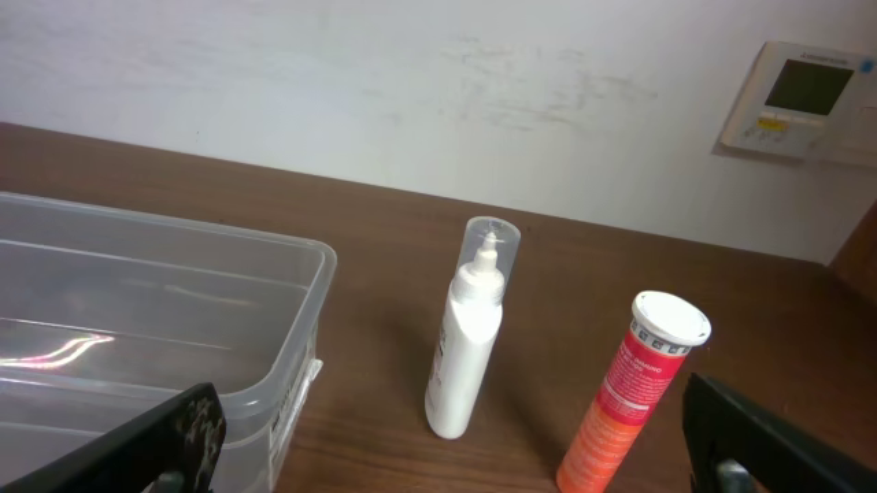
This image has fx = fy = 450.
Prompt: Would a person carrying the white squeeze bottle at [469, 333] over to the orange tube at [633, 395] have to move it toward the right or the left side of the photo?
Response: right

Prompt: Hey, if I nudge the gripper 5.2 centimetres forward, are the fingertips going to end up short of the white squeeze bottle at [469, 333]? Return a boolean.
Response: true

